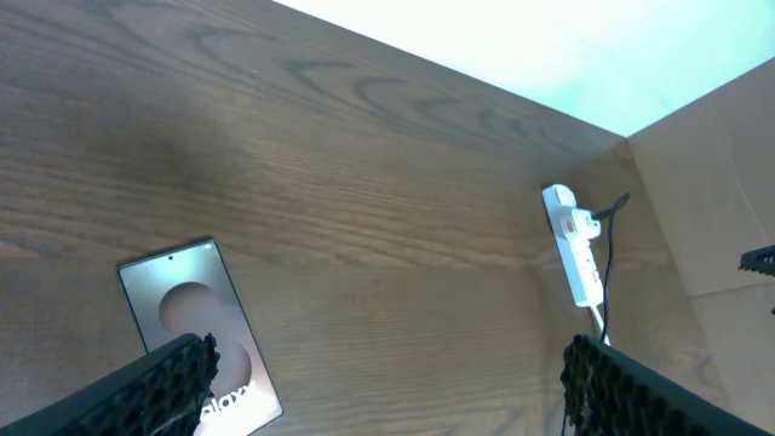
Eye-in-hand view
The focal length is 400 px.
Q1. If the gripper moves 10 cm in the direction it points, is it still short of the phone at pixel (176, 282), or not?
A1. yep

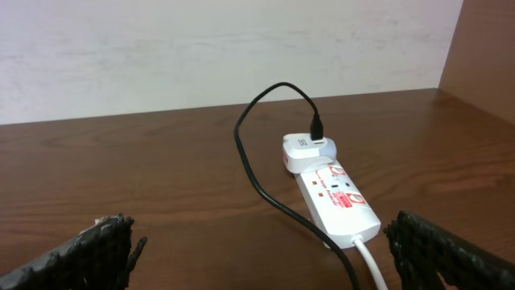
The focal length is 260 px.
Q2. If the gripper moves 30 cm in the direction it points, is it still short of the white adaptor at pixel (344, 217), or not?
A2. nope

